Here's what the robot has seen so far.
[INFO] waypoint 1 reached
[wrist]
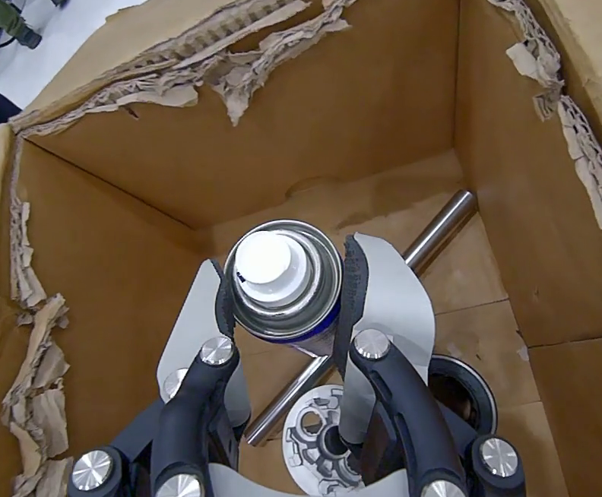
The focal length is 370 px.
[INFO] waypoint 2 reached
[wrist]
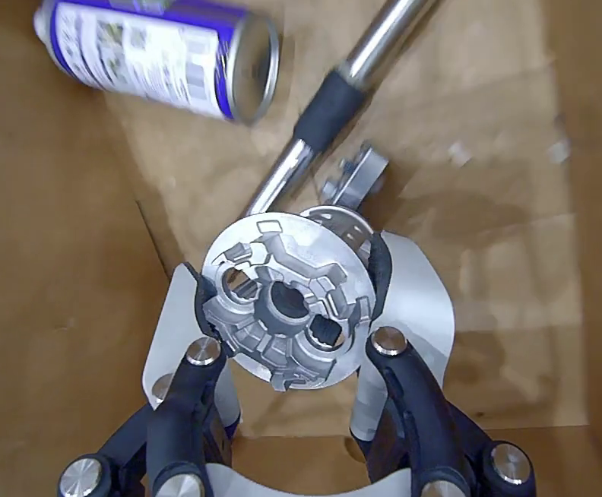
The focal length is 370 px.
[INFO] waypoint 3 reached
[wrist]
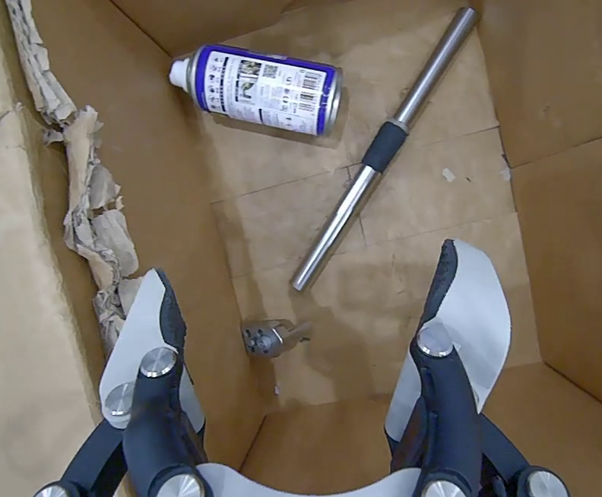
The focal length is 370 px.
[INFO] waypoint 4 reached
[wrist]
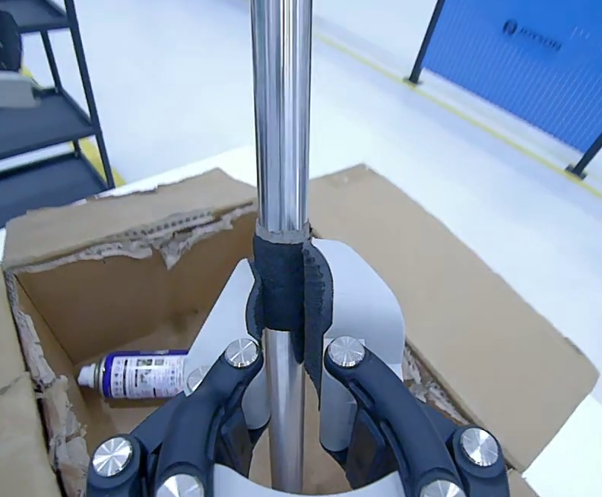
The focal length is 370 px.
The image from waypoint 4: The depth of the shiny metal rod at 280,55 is 9.3 centimetres.
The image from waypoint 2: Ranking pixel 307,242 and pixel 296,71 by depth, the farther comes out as pixel 296,71.
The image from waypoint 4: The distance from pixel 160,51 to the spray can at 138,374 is 278.5 centimetres.
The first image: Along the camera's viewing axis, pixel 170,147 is 21.3 centimetres out.
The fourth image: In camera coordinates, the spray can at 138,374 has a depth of 33.7 centimetres.
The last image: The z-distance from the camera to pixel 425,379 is 26.2 centimetres.
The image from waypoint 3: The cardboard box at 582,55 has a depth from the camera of 14.8 centimetres.
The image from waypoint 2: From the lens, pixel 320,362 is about 10.9 centimetres away.
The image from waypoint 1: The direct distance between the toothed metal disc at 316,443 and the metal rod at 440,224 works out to 15.4 centimetres.
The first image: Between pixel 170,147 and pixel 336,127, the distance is 9.5 centimetres.
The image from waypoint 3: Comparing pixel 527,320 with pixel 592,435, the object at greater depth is pixel 527,320.
